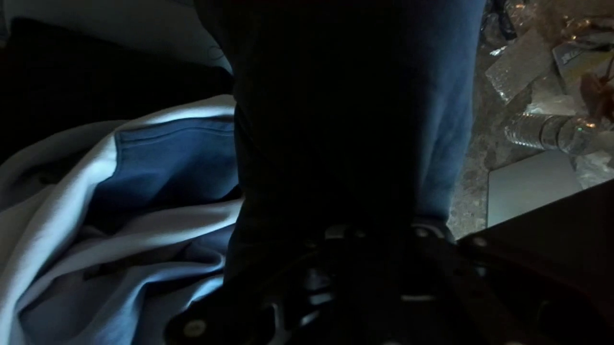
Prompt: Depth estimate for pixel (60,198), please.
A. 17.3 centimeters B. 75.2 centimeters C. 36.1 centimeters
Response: C

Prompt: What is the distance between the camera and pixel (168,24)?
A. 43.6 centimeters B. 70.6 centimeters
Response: B

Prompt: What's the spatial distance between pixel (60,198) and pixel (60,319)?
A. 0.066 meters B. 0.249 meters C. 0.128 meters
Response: C

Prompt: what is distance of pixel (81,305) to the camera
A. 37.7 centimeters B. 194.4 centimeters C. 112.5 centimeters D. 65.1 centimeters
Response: A

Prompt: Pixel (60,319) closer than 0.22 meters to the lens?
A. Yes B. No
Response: B

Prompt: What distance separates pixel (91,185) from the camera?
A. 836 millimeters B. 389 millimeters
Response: B

